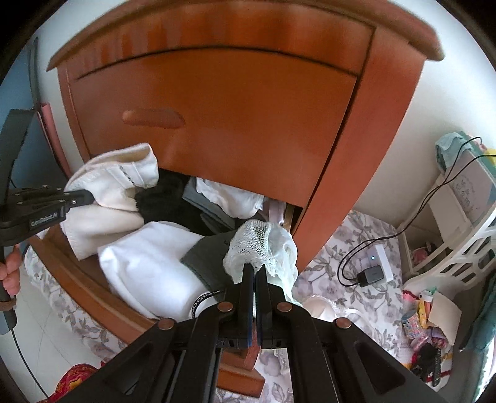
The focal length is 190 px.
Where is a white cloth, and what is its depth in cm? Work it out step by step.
Location: (240, 203)
Opposite edges: (198, 192), (259, 209)
Size in the image = sqrt((259 - 198)^2 + (209 - 192)^2) = 63 px
Real size: about 7.9 cm
Depth = focal length * real size / size in the image = 190 * 7.9 / 63 = 23.8 cm
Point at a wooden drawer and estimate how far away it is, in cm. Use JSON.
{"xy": [262, 116], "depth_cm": 14.4}
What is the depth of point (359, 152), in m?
0.14
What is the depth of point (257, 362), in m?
0.32
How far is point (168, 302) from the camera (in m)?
0.17
